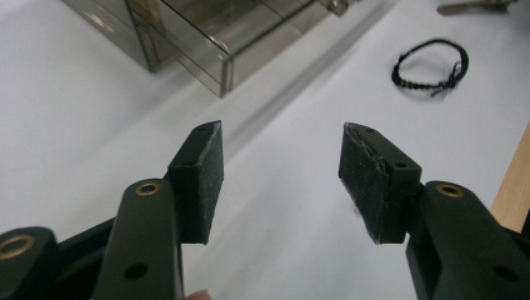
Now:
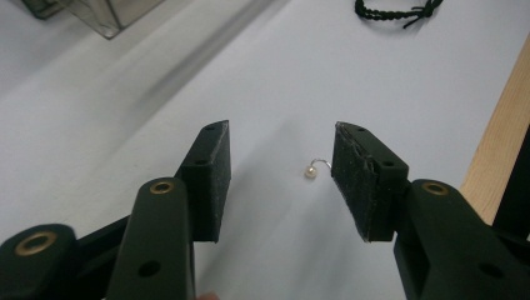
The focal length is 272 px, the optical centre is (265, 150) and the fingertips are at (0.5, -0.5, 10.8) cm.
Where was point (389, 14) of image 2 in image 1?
[420, 85]
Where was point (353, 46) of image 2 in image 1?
[390, 108]
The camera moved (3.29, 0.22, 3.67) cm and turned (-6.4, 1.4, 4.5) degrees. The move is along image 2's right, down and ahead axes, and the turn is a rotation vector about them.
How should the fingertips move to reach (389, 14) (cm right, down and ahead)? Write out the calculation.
In image 1: (420, 85)
Lens distortion: small
Without the rotation = (420, 85) rotated by (6.4, -1.4, -4.5) degrees = (410, 41)
Shift in y = 41 - 14 = 27 px
Pixels from centre = 41 - 150 = -109 px
Depth = (focal length * move down - pixels from centre * move ahead) / shift = (272 * 0.22 - (-109) * 3.67) / 27 = (59.84 - (-400.03)) / 27 = 459.87 / 27 = 17.0 cm
Right of the camera = (x - centre x) * depth / focal length = (389 - 265) * 17.0 / 272 = 7.8 cm
Down from the camera = (y - centre y) * depth / focal length = (14 - 150) * 17.0 / 272 = -8.5 cm
Offset = (right, down, depth) - fingertips = (7.8, -8.5, 17.0) - (0.5, -0.5, 10.8) = (7.3, -8.0, 6.2) cm
Between the fingers? no
